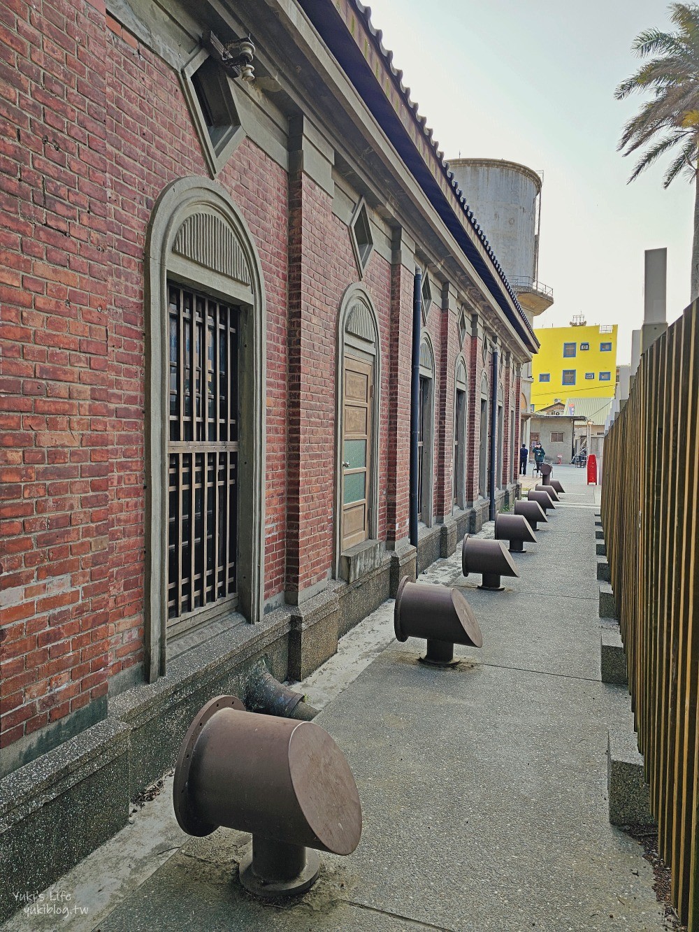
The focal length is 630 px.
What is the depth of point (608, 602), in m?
5.840
